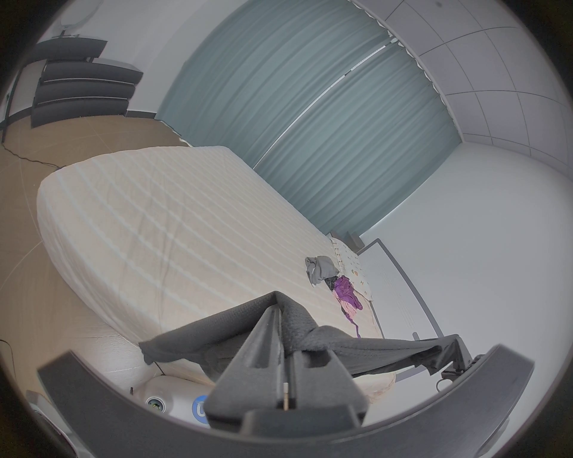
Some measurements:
**Need the farther of point (x=369, y=106) and point (x=229, y=255) from the camera. Format: JSON**
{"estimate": "point (x=369, y=106)"}

**Give me the difference in range between point (x=226, y=280) and point (x=179, y=301), the first being farther. Give it in centimetres. Format: JSON**
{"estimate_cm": 15.2}

**camera to point (x=350, y=247) distance pls
Give it in centimetres. Format: JSON**
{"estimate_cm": 200.7}

**In three-dimensional space, how far apart are point (x=226, y=280) and point (x=350, y=247)? Give it in centimetres. Format: JSON**
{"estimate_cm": 187.7}

